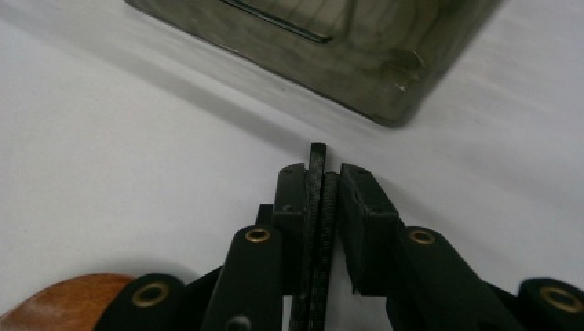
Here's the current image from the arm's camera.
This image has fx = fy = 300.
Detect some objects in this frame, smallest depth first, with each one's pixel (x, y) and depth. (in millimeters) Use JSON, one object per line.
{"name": "brown wooden spoon", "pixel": [77, 304], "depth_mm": 92}
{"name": "gray transparent plastic container", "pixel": [378, 59], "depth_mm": 95}

